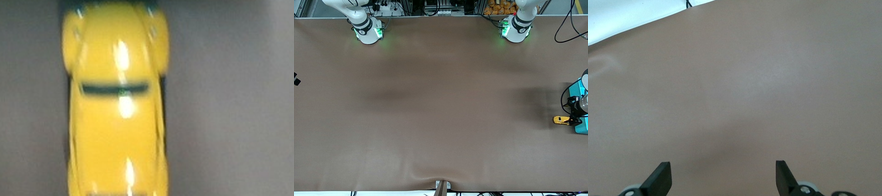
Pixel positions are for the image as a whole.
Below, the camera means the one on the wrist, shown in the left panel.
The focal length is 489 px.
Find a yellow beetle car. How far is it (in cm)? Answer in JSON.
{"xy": [117, 118], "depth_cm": 21.2}
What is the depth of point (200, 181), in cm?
24.8
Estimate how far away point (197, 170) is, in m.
0.25
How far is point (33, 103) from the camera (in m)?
0.24
